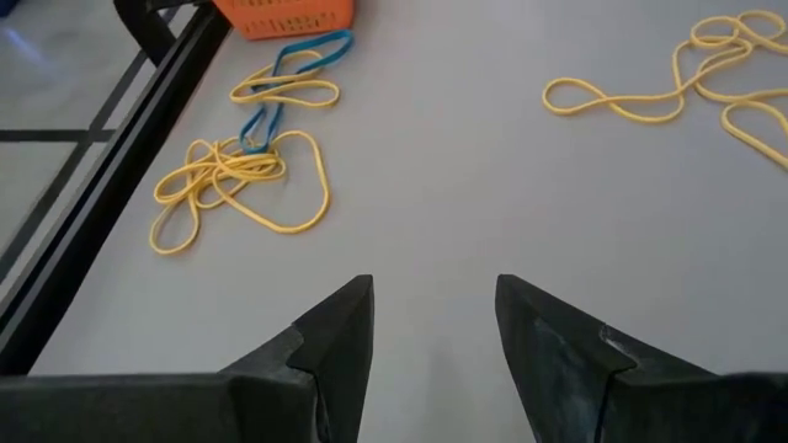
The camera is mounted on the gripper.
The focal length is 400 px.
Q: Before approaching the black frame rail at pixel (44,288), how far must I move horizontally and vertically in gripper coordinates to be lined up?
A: left: 20.0 cm, down: 4.9 cm
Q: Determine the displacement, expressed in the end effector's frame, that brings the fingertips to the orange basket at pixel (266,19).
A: left: 11.3 cm, up: 10.1 cm, forward: 24.6 cm
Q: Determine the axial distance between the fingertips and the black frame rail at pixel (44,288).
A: 9.0 cm
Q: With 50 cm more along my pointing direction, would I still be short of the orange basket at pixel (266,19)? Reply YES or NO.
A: NO
